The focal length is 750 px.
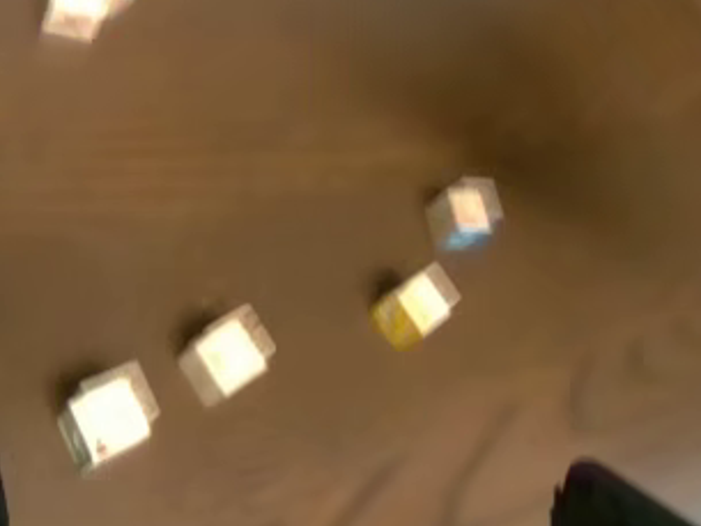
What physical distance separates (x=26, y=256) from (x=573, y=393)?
1.261 ft

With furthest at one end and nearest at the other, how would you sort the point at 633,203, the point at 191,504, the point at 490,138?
the point at 633,203, the point at 490,138, the point at 191,504

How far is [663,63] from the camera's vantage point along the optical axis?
839 mm

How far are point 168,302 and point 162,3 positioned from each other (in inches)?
8.65

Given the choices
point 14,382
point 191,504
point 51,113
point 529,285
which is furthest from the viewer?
point 529,285

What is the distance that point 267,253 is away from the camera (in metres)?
0.46

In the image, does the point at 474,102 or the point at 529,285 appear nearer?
the point at 529,285

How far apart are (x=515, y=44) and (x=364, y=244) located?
309mm

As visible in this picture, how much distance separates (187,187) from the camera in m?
0.45

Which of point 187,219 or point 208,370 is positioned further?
point 187,219

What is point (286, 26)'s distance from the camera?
1.819ft

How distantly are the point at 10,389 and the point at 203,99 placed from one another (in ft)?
0.74

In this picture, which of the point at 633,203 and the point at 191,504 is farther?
the point at 633,203

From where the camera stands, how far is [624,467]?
0.55m

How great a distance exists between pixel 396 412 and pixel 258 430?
0.312 feet

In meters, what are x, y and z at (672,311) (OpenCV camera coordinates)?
(0.269, 0.040, 0.656)

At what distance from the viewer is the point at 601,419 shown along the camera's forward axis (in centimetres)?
55.8

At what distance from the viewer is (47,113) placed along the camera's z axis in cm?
41.9

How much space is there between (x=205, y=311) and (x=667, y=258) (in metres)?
0.45

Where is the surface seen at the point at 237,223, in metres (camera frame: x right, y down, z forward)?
(-0.071, -0.024, 0.460)

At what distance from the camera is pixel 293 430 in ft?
1.39

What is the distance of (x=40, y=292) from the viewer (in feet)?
1.24

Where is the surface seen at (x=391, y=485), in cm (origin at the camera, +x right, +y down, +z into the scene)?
(2.3, 13.0, 44.4)
